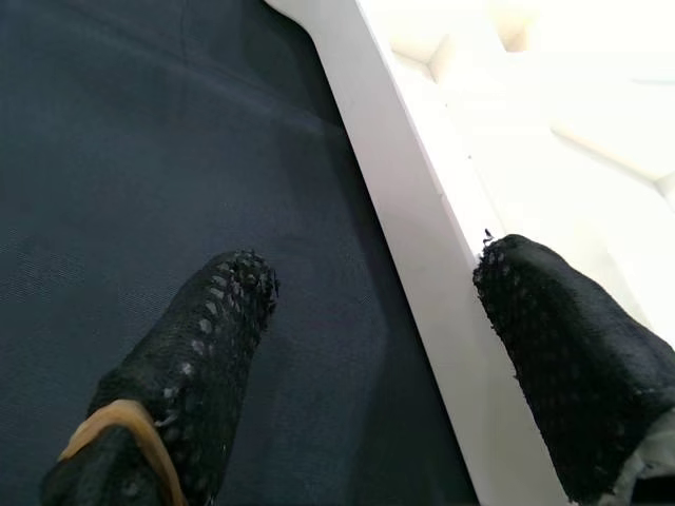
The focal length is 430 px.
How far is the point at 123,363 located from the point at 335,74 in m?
0.14

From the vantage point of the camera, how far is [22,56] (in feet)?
0.45

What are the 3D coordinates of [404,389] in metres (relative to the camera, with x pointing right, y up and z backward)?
(0.022, -0.045, -0.136)

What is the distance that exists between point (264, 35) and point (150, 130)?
0.277 feet

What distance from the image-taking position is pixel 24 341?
0.10 meters

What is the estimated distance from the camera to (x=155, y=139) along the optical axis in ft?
0.48

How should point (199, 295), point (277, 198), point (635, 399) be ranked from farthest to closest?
1. point (277, 198)
2. point (199, 295)
3. point (635, 399)

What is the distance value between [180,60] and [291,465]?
15.2 centimetres

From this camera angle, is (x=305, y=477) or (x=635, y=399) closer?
(x=635, y=399)

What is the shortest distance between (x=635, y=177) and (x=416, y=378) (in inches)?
9.09

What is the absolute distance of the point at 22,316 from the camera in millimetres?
104

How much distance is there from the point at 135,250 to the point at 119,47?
3.35 inches

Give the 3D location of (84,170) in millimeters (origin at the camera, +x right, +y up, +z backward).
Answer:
(-77, 24, -129)

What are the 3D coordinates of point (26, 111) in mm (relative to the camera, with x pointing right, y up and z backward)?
(-95, 42, -130)

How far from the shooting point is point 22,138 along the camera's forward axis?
12.5cm

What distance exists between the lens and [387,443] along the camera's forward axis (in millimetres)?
126

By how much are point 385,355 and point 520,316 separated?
0.07 metres

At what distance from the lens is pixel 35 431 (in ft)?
0.31

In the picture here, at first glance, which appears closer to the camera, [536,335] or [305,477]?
[536,335]

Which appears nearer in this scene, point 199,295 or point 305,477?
point 199,295

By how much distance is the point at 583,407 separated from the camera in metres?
0.06

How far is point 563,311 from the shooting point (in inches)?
2.63

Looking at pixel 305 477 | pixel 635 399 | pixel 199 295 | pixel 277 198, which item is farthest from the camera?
pixel 277 198
